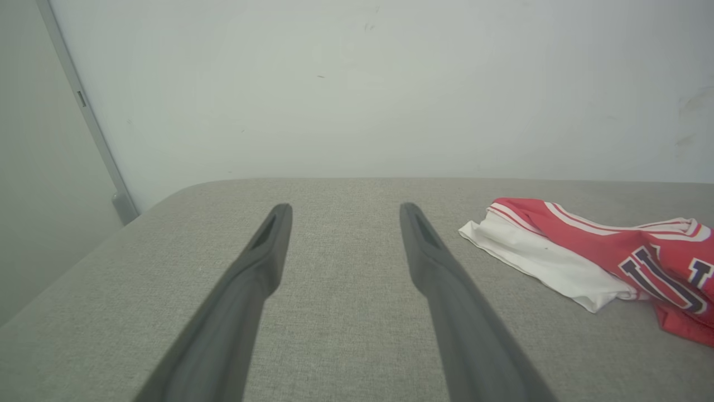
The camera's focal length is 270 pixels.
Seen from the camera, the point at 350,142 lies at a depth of 0.670 m.
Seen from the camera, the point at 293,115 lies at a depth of 0.651 m.
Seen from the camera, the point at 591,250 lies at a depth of 0.248 m.
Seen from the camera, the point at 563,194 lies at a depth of 0.408 m.
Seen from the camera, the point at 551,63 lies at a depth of 0.554 m.
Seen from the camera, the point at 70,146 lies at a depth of 0.631 m.
